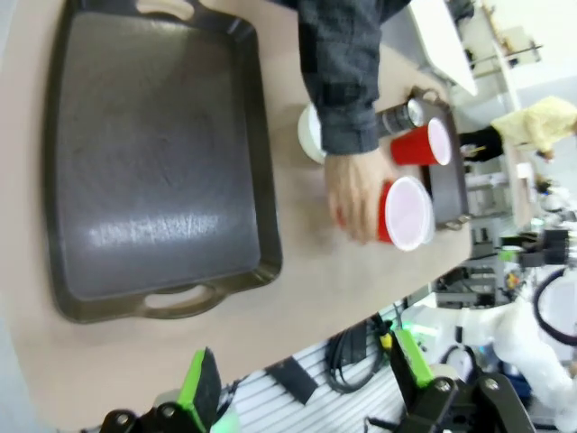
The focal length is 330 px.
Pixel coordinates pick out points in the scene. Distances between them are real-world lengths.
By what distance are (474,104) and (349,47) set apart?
4318 millimetres

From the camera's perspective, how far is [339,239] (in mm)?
546

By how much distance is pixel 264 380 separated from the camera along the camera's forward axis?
0.593 metres

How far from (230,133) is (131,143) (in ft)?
0.462

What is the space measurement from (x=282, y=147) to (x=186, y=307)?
27.1 centimetres

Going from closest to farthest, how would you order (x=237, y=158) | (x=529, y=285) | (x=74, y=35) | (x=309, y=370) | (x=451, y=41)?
(x=74, y=35) → (x=237, y=158) → (x=309, y=370) → (x=451, y=41) → (x=529, y=285)

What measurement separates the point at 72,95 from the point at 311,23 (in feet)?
0.926

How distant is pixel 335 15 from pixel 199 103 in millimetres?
210

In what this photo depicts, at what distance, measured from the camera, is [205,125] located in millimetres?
413

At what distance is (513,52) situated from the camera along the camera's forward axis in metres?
3.275

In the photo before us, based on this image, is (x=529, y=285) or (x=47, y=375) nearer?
(x=47, y=375)

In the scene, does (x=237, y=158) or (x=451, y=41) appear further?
(x=451, y=41)

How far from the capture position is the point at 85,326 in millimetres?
294

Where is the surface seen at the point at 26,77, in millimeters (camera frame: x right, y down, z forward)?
(-284, -163, 257)

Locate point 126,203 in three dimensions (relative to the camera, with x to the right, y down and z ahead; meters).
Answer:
(-0.175, -0.023, 0.340)

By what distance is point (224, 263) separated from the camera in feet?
1.361

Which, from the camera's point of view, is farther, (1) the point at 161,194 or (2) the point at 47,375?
(1) the point at 161,194

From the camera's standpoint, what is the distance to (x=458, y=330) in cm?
81.0

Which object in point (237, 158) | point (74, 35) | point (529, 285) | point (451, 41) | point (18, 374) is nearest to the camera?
point (18, 374)

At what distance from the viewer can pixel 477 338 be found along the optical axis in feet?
2.486

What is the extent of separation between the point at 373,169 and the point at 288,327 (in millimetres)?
254

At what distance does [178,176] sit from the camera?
15.13 inches

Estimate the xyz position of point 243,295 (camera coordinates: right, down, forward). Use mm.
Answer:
(-51, 96, 429)
